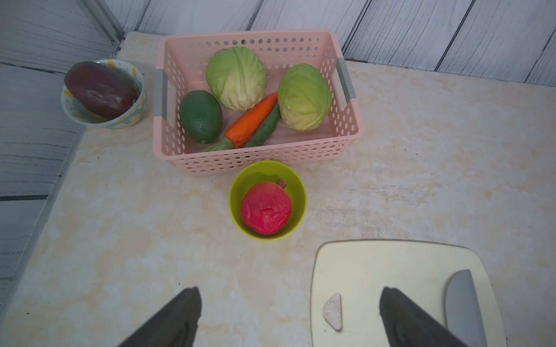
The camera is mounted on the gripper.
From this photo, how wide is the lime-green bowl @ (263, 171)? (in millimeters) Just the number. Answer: 109
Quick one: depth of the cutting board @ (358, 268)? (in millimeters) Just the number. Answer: 299
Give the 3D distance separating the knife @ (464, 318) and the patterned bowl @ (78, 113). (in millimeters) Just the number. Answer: 649
